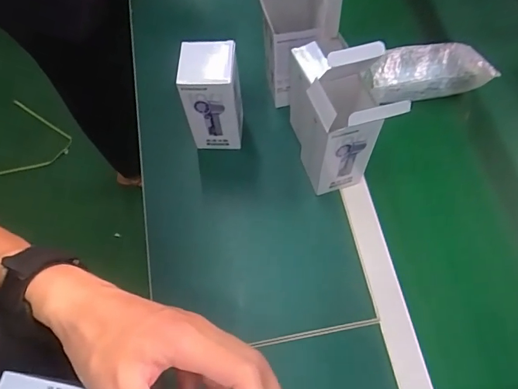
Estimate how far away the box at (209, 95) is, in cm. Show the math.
Edge pixels: (203, 41), (215, 149)
True span ≈ 16.0 cm
Apparent span = √((215 - 203)² + (149 - 41)²) = 109 px
Focal length ≈ 440 px
Distance = focal length · true span / apparent span = 440 · 16.0 / 109 = 64.6 cm
